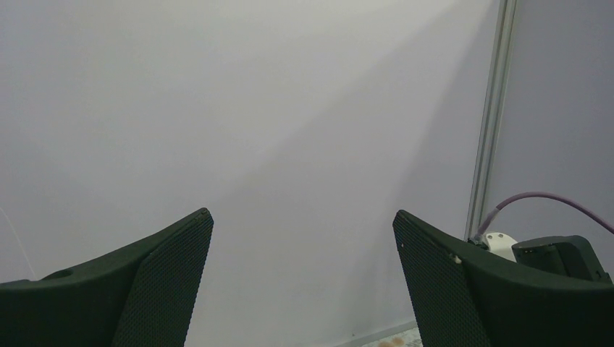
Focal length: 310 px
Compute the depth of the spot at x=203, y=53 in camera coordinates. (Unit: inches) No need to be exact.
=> 20in, roughly.
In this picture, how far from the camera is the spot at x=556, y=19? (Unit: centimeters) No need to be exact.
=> The spot at x=556, y=19 sits about 67cm away.
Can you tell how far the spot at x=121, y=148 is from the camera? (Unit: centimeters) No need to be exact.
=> Roughly 50cm.
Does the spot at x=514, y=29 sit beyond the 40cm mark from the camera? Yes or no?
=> yes
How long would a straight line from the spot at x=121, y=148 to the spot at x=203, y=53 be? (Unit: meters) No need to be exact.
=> Roughly 0.21m in a straight line.
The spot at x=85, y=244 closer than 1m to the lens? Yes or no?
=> yes
